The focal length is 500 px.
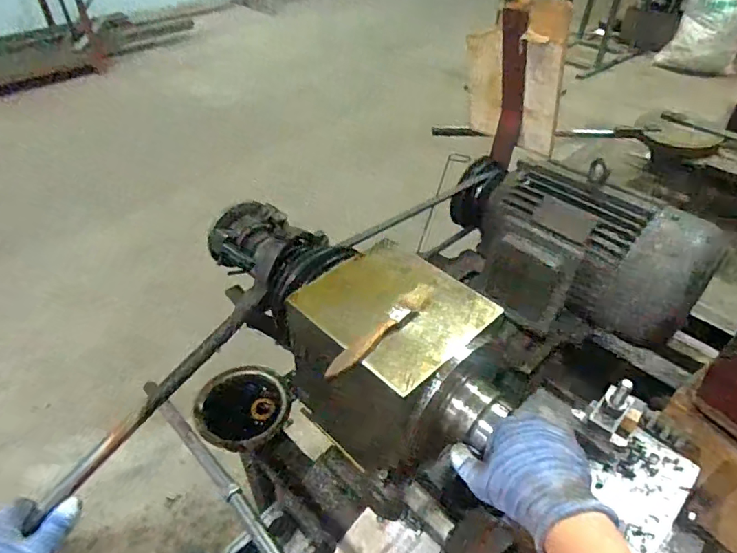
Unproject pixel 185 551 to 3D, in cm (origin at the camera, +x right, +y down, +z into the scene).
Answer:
(-48.6, 73.3, 132.9)

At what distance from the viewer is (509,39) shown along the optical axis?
860 millimetres

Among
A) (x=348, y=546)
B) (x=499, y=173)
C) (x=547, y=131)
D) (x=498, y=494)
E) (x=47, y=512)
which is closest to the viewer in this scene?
(x=498, y=494)

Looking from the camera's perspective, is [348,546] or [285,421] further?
[285,421]

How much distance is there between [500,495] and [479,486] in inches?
0.90

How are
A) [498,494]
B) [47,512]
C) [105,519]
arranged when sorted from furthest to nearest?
1. [105,519]
2. [47,512]
3. [498,494]

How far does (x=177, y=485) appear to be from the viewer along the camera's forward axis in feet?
5.07

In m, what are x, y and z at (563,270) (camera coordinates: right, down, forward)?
(0.260, -0.008, 0.659)

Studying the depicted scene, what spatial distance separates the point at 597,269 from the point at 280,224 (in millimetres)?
416

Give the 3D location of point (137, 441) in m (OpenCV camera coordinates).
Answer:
(-0.679, 0.487, 1.467)

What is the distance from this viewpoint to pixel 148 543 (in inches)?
52.49

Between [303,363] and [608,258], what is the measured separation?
420mm

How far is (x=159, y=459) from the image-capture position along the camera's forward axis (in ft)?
4.99

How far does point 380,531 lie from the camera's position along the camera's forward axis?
61.1cm

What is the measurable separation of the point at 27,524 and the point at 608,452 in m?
0.54

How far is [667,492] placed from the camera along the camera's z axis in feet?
1.55

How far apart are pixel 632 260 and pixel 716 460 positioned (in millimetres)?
251

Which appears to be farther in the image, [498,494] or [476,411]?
[476,411]

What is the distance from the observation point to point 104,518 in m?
1.42

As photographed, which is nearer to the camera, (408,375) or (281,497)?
(408,375)

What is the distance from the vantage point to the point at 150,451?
1.50 metres

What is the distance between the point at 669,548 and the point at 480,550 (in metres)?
0.19

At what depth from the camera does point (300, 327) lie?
0.62m
